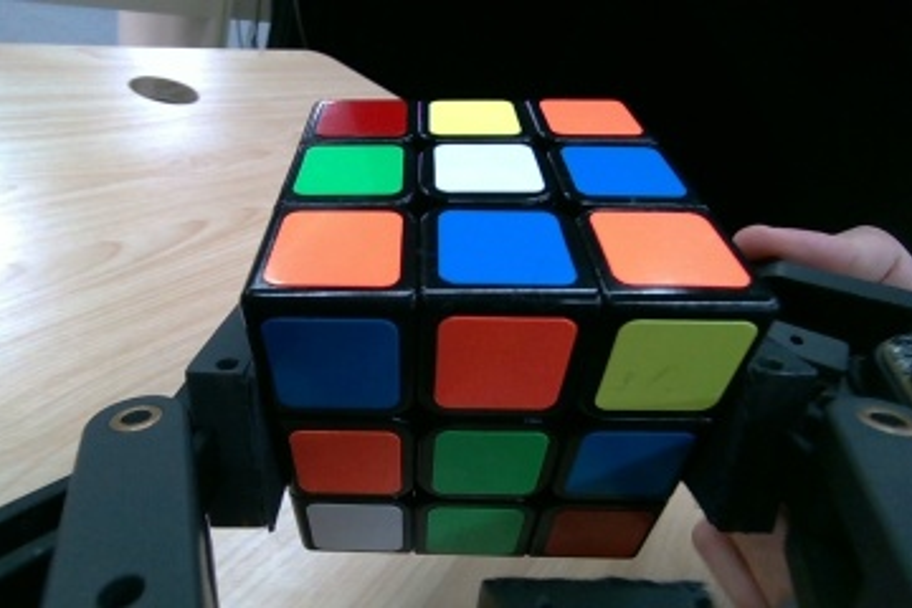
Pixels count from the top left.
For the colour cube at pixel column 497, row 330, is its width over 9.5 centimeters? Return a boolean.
False
